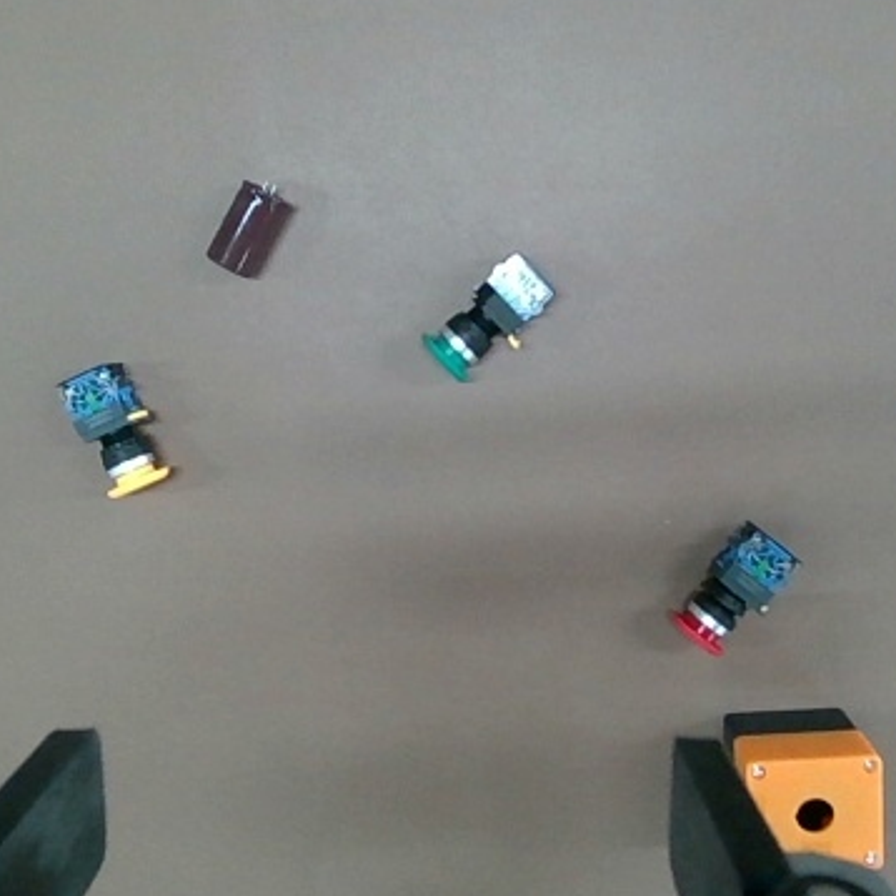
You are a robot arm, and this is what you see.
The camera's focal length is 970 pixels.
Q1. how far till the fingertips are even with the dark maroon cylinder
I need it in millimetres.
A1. 417

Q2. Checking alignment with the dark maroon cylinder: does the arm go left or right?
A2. left

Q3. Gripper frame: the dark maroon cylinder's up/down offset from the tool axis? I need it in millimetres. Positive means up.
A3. 113

